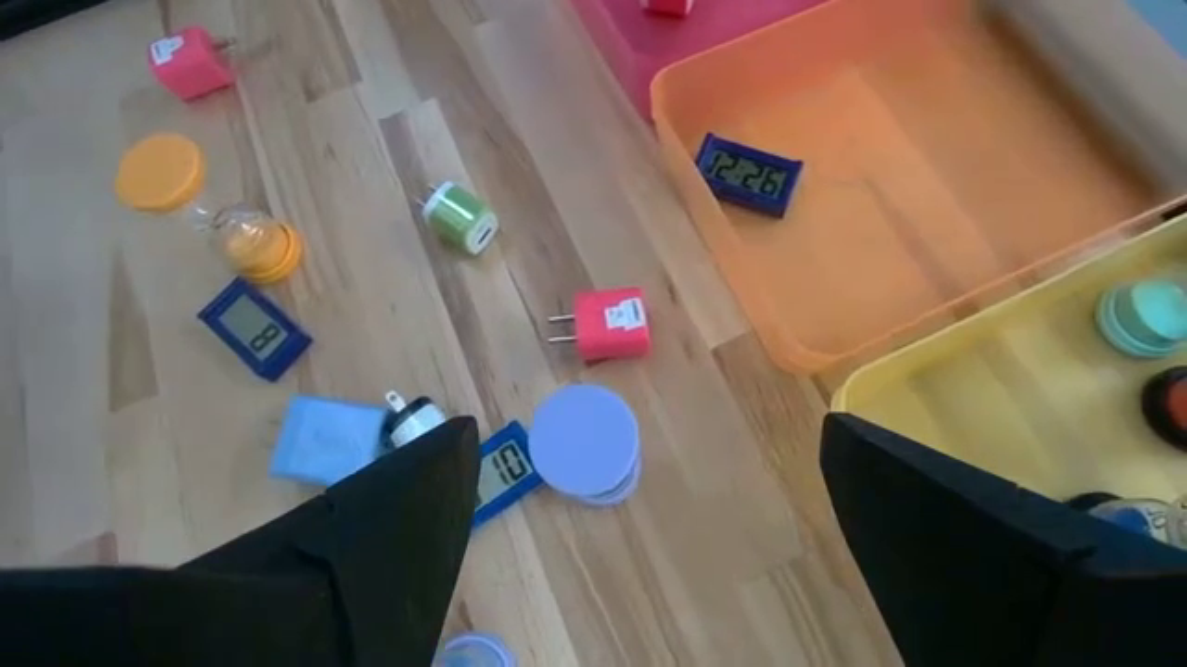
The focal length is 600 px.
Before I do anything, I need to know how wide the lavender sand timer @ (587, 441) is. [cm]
4.4
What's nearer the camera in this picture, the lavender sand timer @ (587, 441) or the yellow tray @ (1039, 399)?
lavender sand timer
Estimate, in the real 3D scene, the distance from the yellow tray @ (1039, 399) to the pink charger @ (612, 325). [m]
0.234
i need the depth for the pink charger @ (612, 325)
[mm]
320
